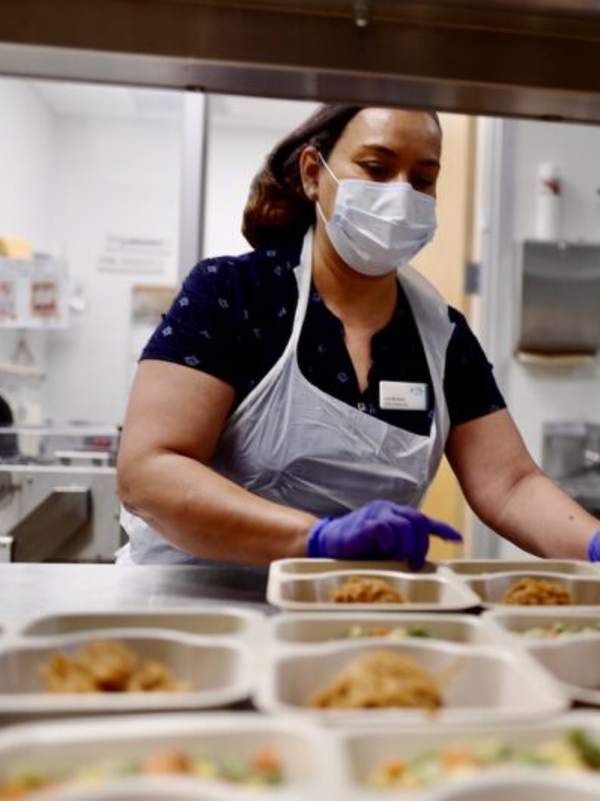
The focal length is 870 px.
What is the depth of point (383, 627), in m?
1.047
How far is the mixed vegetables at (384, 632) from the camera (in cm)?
105.1
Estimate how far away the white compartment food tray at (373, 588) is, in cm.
129.2
